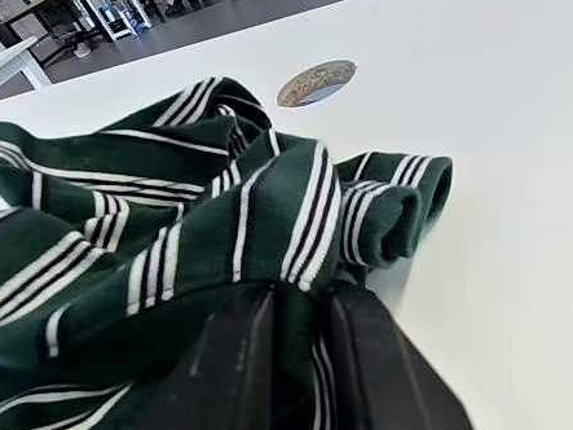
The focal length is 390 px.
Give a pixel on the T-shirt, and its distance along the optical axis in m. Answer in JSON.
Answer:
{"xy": [215, 257], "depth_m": 0.100}

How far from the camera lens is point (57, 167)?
0.548 ft

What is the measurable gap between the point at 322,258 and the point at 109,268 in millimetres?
77

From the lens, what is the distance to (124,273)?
107 mm

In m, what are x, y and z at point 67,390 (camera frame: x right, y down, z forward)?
(-0.062, 0.050, 0.114)

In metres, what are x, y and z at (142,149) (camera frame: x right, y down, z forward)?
(-0.062, -0.028, 0.178)

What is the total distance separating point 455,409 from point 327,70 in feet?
0.877

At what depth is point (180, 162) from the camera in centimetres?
17.9

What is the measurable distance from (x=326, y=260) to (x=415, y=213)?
0.041 metres

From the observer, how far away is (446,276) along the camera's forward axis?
128mm

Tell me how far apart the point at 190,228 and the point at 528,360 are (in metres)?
0.098

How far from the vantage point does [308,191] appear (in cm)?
10.3

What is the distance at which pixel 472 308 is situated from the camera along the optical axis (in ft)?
0.381

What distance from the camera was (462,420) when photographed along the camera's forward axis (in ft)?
0.186

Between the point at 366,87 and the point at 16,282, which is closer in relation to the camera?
the point at 16,282

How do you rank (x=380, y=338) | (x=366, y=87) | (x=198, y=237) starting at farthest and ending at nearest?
1. (x=366, y=87)
2. (x=198, y=237)
3. (x=380, y=338)

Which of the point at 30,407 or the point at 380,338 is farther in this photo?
the point at 30,407

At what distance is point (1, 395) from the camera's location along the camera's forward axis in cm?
11.7
